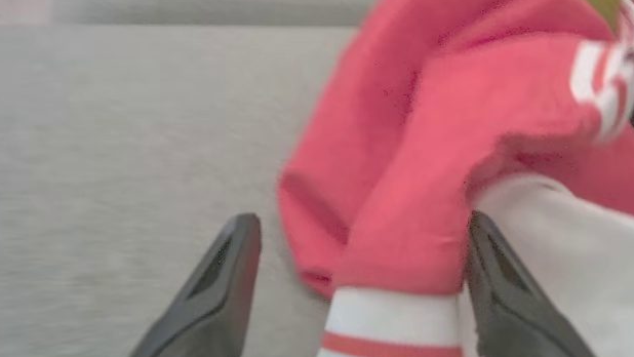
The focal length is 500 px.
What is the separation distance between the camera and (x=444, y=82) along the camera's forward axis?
160 millimetres

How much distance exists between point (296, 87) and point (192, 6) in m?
0.276

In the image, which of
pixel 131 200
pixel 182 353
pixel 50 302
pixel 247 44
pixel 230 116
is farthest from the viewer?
pixel 247 44

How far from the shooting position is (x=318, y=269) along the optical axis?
0.514 feet

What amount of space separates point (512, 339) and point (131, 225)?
133 mm

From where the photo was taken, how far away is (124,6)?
480 mm

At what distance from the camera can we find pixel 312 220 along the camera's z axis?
164 millimetres

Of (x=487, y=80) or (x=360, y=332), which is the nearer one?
(x=360, y=332)

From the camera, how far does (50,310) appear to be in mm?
143

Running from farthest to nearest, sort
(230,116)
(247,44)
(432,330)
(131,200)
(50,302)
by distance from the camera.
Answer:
(247,44), (230,116), (131,200), (50,302), (432,330)

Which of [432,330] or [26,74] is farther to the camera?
[26,74]

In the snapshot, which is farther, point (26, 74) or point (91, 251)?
point (26, 74)

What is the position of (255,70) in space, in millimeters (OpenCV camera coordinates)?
(-33, -59, 280)

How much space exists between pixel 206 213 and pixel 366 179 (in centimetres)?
6.0

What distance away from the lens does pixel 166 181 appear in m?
0.191

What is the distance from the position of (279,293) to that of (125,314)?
44 mm

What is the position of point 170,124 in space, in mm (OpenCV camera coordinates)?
(-62, -23, 221)

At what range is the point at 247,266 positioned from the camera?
9.0 cm

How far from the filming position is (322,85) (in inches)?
10.72

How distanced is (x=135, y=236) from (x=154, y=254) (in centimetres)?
1.1

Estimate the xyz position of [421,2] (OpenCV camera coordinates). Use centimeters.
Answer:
(3.8, -6.4, 18.2)

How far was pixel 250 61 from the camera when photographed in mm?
290

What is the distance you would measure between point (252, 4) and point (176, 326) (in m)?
0.480
